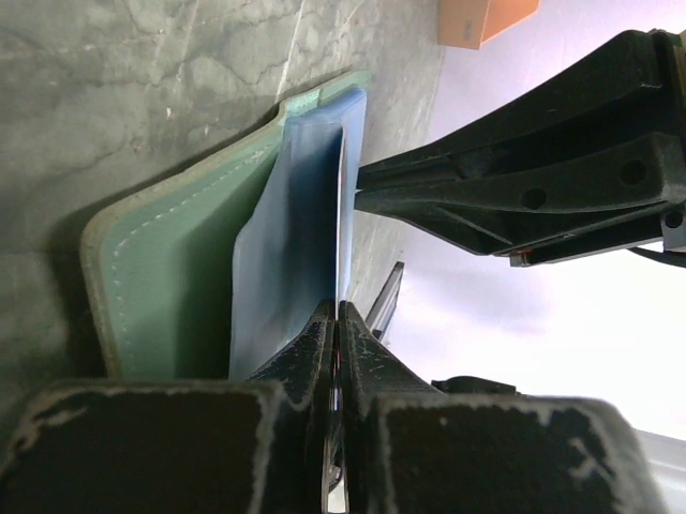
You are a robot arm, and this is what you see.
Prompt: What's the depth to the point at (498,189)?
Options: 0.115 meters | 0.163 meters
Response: 0.163 meters

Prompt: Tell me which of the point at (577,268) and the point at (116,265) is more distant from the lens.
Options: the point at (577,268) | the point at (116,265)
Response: the point at (577,268)

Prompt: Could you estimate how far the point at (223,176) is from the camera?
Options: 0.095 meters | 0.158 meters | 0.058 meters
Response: 0.095 meters

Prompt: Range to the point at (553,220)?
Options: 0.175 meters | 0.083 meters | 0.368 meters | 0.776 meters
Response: 0.175 meters

